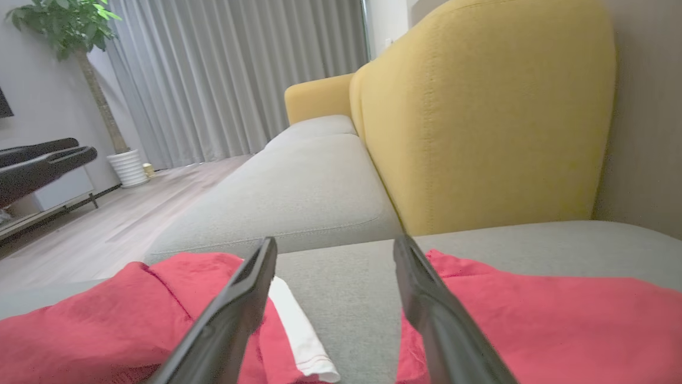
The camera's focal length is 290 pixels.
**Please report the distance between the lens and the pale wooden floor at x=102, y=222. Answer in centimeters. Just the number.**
202.4

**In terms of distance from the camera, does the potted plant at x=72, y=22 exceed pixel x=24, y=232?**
Yes.

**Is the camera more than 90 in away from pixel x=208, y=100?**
Yes.

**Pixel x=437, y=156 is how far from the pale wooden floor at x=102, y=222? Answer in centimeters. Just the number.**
246.9

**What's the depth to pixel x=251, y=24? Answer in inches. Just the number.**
133.9

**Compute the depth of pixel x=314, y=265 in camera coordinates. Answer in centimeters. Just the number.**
36.1

